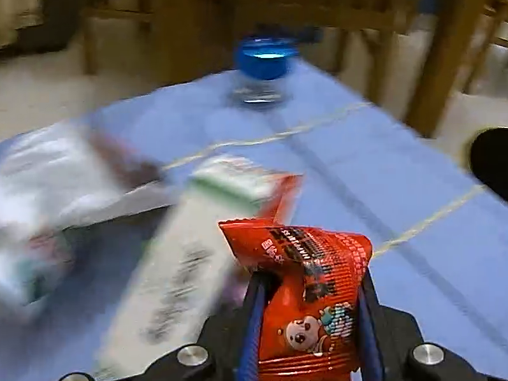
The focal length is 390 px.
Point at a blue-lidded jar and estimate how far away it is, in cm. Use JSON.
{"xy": [263, 60], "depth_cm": 37.9}
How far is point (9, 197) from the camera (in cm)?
18.8
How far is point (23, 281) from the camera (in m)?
0.176
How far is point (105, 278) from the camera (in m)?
0.243
